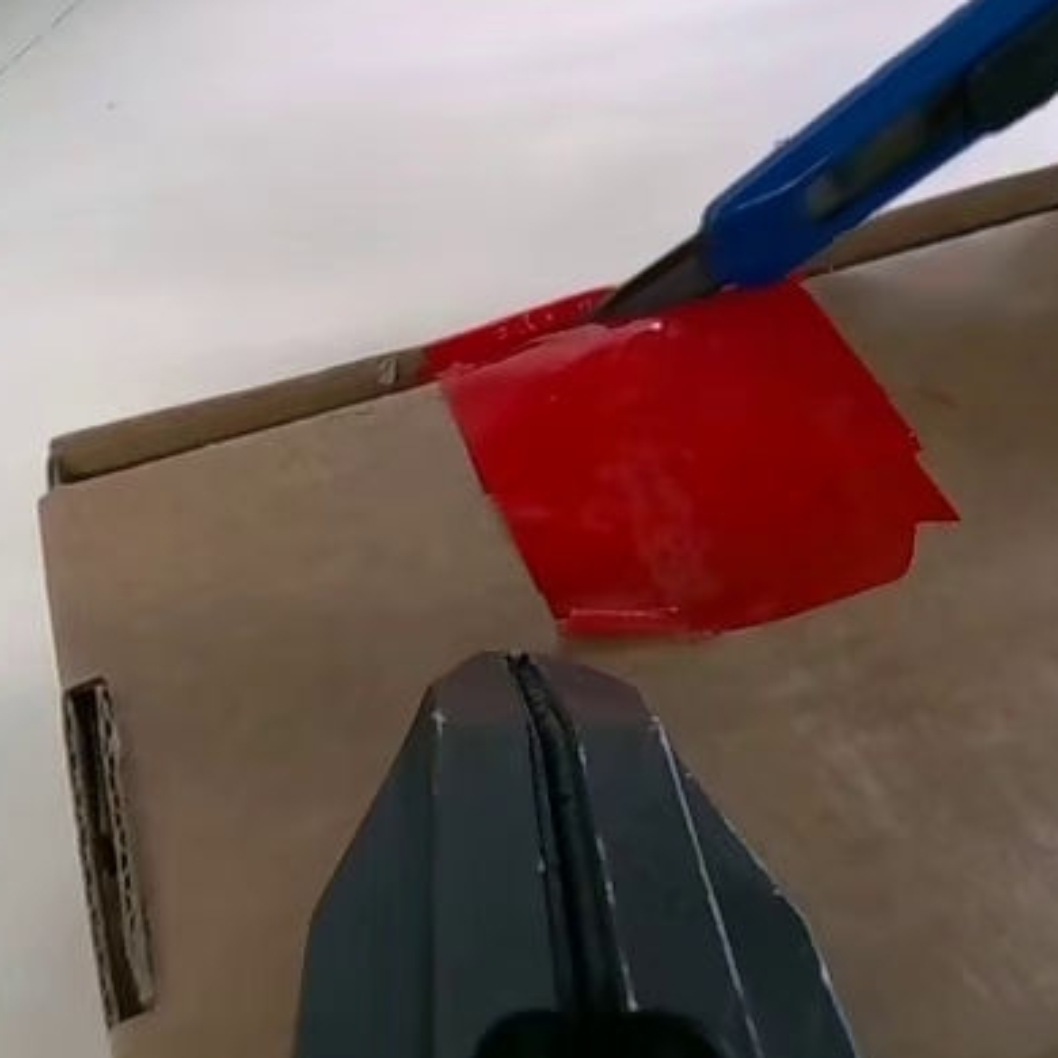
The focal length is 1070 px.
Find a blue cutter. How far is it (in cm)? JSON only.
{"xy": [1029, 36], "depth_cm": 13.0}
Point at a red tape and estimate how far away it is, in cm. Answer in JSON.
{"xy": [698, 470], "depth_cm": 12.8}
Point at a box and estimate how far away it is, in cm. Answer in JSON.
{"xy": [1018, 777], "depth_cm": 10.3}
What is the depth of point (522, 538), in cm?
12.3
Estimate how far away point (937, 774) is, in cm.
10.3
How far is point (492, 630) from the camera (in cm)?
11.5
